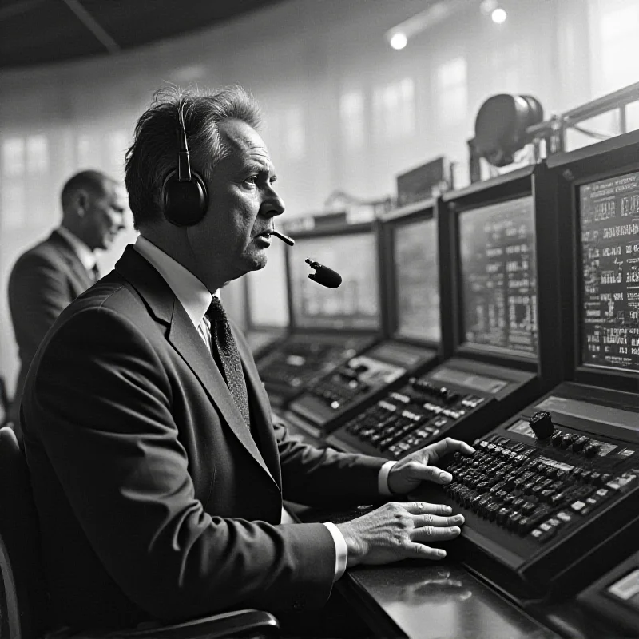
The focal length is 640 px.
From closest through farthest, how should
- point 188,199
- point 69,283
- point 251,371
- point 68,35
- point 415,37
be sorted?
point 188,199 → point 251,371 → point 69,283 → point 415,37 → point 68,35

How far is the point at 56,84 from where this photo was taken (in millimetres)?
4371

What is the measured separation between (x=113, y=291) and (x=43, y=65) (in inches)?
159

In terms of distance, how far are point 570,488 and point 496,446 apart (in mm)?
240

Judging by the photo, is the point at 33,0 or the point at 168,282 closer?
the point at 168,282

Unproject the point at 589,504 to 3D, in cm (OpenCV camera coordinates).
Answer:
(34, 23, 81)

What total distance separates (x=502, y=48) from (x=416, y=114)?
0.57m

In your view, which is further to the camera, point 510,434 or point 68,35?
point 68,35

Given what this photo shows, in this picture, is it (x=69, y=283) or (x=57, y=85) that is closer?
(x=69, y=283)

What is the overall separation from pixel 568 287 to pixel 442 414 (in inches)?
14.1

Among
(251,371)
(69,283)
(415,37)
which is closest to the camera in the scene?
(251,371)

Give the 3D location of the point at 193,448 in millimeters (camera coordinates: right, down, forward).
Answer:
(-189, 194, 961)

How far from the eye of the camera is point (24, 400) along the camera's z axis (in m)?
0.97

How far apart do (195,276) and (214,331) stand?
12cm

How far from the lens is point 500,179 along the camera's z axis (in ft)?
4.68

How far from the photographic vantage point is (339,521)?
1.13 m

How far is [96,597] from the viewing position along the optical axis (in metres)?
0.92

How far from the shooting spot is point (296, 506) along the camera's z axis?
51.8 inches

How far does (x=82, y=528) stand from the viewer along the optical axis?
87 centimetres

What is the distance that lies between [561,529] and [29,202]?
4.36m

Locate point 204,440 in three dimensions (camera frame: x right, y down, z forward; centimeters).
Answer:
(-18, 19, 99)

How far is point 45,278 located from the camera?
2.42 m

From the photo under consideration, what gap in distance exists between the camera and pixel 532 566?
30.1 inches
